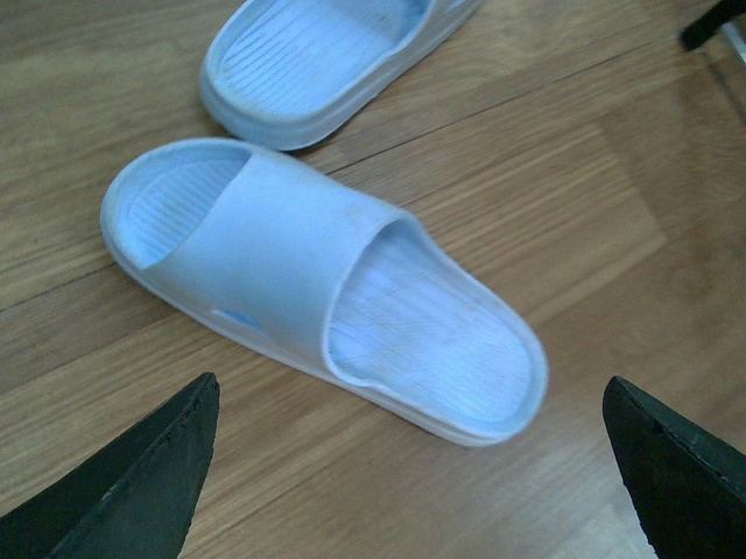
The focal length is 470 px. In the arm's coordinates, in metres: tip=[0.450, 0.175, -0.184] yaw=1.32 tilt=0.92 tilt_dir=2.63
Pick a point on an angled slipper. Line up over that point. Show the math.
Angled slipper: pixel (316, 280)
Going straight down, the gripper lands at: (291, 422)
Offset right in the image ≈ -0.007 m, ignoring height (the point only appears right of the landing spot because of the viewpoint)
Offset up in the image ≈ 0.050 m
Image right, in the arm's axes = (cos(yaw), sin(yaw)) = (cos(1.32), sin(1.32)) = (0.248, 0.969)
Image up, in the arm's axes = (-sin(yaw), cos(yaw)) = (-0.969, 0.248)
Move = offset right * image right + offset up * image up = -0.007 * (0.248, 0.969) + 0.050 * (-0.969, 0.248) = (-0.050, 0.006) m
Target = tip + move = (0.450, 0.175) + (-0.050, 0.006) = (0.400, 0.181) m
Distance to move = sqrt((-0.050)^2 + 0.006^2) = 0.050 m
Lined up before moving (within 0.02 m)? 0.050 >= 0.02, so no
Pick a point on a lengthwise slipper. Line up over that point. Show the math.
Lengthwise slipper: pixel (316, 58)
Going straight down, the gripper lands at: (291, 422)
Offset right in the image ≈ -0.007 m, ignoring height (the point only appears right of the landing spot because of the viewpoint)
Offset up in the image ≈ 0.194 m
Image right, in the arm's axes = (cos(yaw), sin(yaw)) = (cos(1.32), sin(1.32)) = (0.248, 0.969)
Image up, in the arm's axes = (-sin(yaw), cos(yaw)) = (-0.969, 0.248)
Move = offset right * image right + offset up * image up = -0.007 * (0.248, 0.969) + 0.194 * (-0.969, 0.248) = (-0.190, 0.041) m
Target = tip + move = (0.450, 0.175) + (-0.190, 0.041) = (0.260, 0.216) m
Distance to move = sqrt((-0.190)^2 + 0.041^2) = 0.194 m
Lined up before moving (within 0.02 m)? 0.194 >= 0.02, so no
